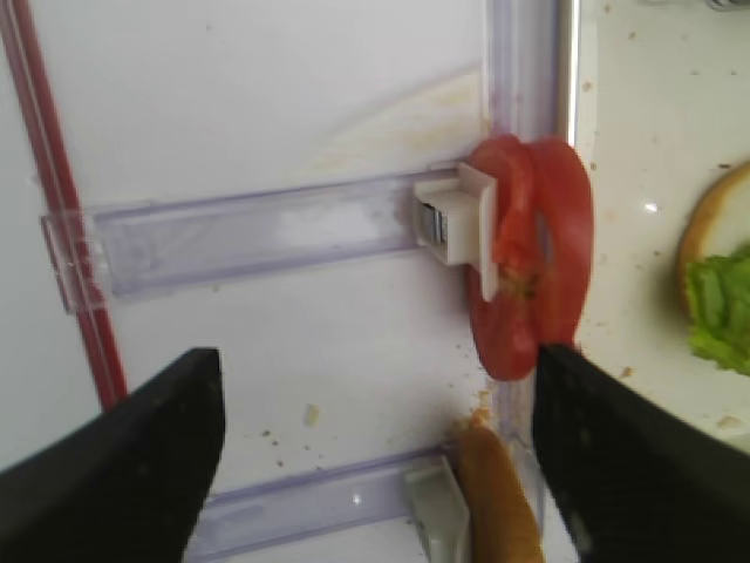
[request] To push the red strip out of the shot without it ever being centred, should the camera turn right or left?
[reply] right
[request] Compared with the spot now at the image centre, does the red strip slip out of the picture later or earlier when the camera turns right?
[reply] earlier
